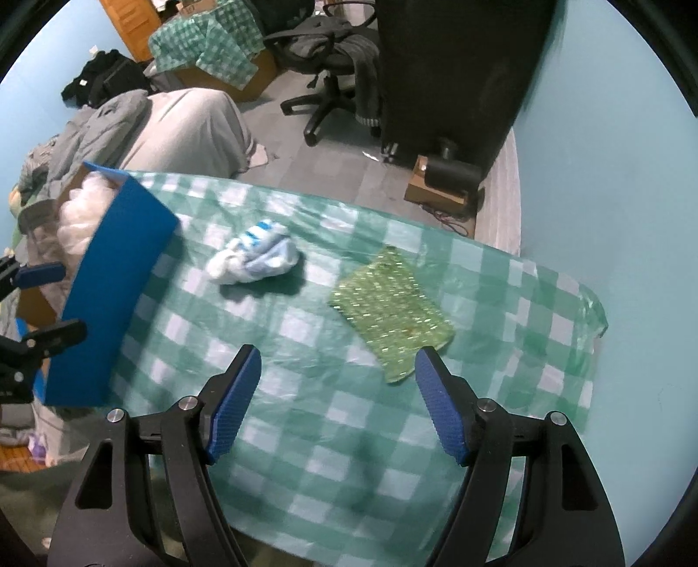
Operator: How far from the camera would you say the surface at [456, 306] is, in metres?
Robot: Roughly 0.243 m.
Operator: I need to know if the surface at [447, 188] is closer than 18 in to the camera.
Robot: No.
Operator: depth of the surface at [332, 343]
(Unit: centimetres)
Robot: Roughly 24.8 cm from the viewpoint.
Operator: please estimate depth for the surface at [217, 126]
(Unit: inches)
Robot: The camera is 37.9 in from the surface at [217, 126].
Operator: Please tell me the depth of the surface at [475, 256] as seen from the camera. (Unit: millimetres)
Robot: Its depth is about 255 mm.
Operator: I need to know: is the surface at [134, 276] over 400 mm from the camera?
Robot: No.
